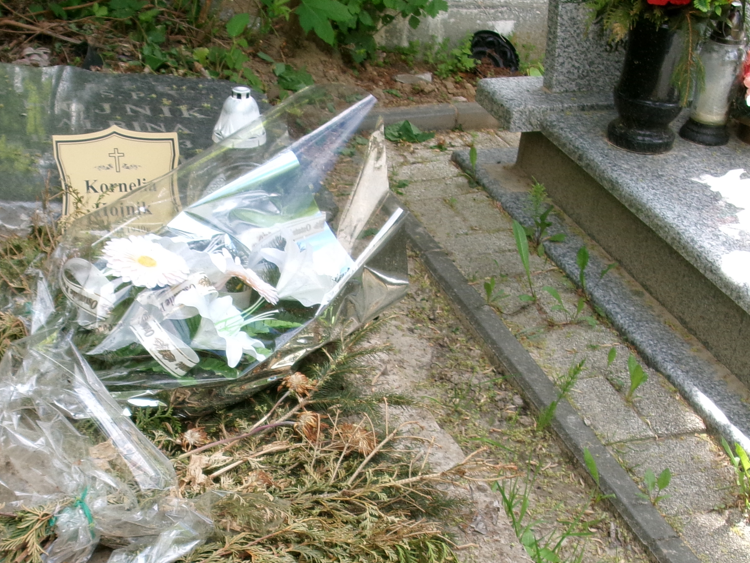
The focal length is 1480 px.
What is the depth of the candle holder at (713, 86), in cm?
290.5
